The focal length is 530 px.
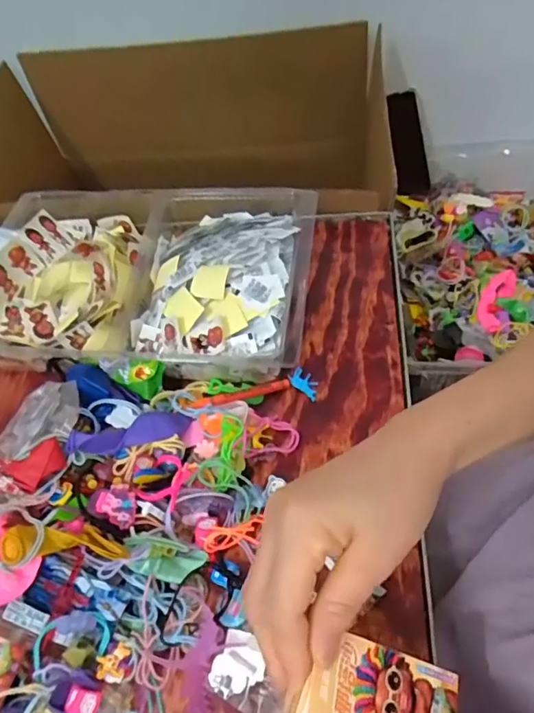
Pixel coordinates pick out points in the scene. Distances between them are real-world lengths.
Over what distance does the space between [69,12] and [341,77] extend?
875 mm

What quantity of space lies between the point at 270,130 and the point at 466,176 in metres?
0.359

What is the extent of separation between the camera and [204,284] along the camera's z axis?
0.468 metres

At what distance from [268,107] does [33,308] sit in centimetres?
48.2

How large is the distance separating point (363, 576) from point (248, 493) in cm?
16.5

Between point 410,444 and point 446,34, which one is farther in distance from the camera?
point 446,34

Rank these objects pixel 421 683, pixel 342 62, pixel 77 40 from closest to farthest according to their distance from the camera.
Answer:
1. pixel 421 683
2. pixel 342 62
3. pixel 77 40

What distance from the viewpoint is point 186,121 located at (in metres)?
0.831

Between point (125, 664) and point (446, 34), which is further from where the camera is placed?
point (446, 34)

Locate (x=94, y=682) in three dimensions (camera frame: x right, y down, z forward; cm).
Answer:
(-10.9, 20.7, 33.5)

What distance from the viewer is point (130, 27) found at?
1157 millimetres

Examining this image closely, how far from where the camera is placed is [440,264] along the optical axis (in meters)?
0.801

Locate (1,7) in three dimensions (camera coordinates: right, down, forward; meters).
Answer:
(-0.654, -0.859, 1.301)

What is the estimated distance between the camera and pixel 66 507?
0.378m

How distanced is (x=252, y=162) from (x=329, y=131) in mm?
143

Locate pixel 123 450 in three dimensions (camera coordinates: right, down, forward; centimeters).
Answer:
(-11.2, 7.4, 41.3)

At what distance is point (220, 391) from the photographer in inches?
18.39

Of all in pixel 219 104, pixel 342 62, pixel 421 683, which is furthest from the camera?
pixel 219 104

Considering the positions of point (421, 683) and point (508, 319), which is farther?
point (508, 319)

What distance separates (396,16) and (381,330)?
1.684 feet

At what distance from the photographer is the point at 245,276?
0.468m

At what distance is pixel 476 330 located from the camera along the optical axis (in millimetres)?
717

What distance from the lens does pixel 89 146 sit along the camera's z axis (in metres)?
0.896
